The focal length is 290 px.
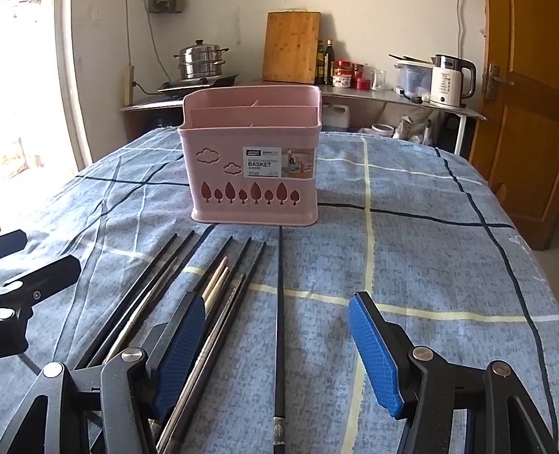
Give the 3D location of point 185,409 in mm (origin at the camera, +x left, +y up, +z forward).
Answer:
(57, -112, 143)

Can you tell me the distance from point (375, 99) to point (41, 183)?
10.169ft

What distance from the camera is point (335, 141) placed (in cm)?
54.2

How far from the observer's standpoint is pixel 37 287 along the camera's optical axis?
105mm

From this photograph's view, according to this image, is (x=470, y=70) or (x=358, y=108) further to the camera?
(x=358, y=108)

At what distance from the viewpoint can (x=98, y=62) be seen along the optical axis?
3.490 feet

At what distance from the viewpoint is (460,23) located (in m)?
1.046

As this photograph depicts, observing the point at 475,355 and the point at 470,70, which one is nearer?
the point at 475,355

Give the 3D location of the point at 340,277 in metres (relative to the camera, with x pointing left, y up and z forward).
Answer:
(-0.052, -0.044, 0.240)

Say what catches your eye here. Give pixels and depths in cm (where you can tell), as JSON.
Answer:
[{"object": "wooden cutting board", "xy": [293, 48], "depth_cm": 135.8}, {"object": "kettle", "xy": [449, 81], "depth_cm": 92.7}, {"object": "brown door", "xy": [528, 90]}]

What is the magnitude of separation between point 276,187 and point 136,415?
0.261 m

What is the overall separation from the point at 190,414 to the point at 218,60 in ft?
5.098

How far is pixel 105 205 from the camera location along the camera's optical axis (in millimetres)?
353

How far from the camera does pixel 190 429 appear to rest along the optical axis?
13.3cm

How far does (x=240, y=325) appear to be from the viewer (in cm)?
20.2

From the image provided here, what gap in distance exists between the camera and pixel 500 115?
987 mm

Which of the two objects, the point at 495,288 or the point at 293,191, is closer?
the point at 495,288

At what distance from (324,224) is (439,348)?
0.178 m
